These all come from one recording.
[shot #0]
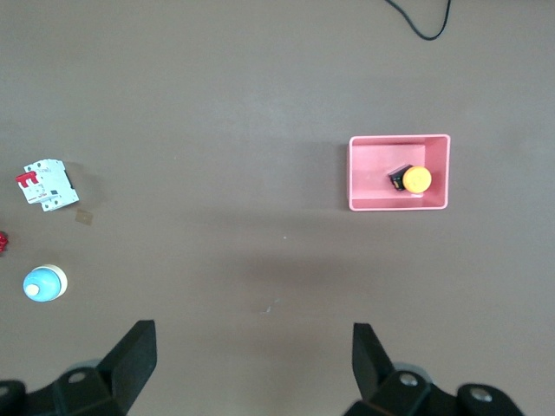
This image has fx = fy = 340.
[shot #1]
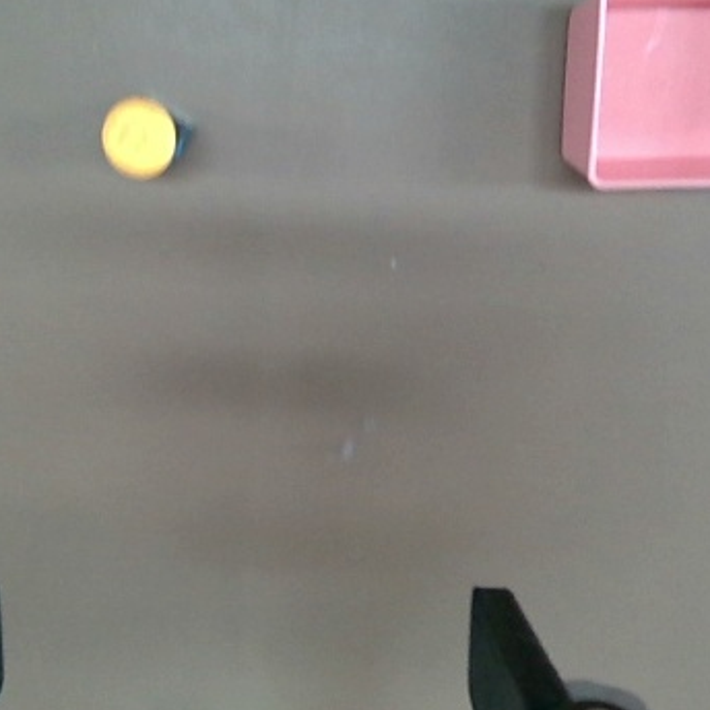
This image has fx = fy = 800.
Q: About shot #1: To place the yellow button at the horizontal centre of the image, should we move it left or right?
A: right
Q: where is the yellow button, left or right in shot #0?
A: right
